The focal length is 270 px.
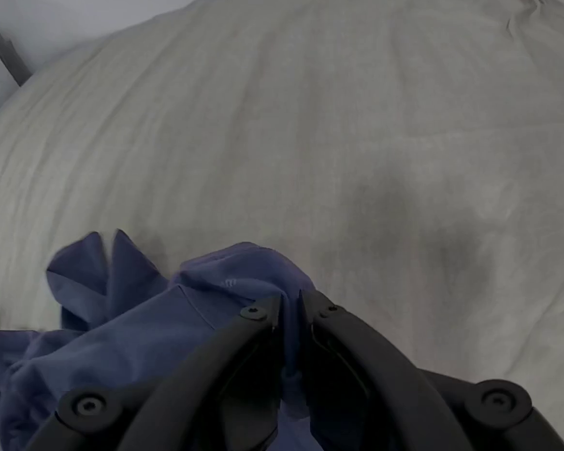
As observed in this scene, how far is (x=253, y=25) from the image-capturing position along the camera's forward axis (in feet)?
1.25

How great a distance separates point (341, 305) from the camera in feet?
0.57

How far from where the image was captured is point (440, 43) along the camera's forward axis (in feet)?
0.84

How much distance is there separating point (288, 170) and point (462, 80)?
0.707 ft

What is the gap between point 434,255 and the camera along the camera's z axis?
0.552 feet

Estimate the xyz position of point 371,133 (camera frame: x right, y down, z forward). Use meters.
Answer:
(0.078, -0.079, 0.222)

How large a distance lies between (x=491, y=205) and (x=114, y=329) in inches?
10.42

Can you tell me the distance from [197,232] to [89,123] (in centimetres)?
31.8

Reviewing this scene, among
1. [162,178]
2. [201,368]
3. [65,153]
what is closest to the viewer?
[201,368]

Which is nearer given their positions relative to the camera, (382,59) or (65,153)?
(382,59)

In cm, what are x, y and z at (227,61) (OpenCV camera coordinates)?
(-8.0, -22.7, 33.4)

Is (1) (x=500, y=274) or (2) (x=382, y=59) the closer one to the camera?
(1) (x=500, y=274)

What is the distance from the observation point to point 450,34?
0.26 metres

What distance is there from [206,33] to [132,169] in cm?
33.0

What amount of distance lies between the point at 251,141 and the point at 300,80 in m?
0.10

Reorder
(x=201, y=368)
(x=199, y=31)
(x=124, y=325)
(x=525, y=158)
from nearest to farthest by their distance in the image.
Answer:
(x=201, y=368) → (x=124, y=325) → (x=525, y=158) → (x=199, y=31)

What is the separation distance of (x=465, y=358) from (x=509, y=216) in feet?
0.35

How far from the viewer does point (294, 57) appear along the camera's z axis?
11.79 inches

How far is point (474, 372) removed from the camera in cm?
13.1

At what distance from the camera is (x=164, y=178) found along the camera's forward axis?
25.5cm

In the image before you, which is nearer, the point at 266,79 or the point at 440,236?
the point at 440,236

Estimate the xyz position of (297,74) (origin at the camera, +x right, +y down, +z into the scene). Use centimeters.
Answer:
(1.7, -17.2, 28.2)

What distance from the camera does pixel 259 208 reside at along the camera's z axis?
8.51 inches
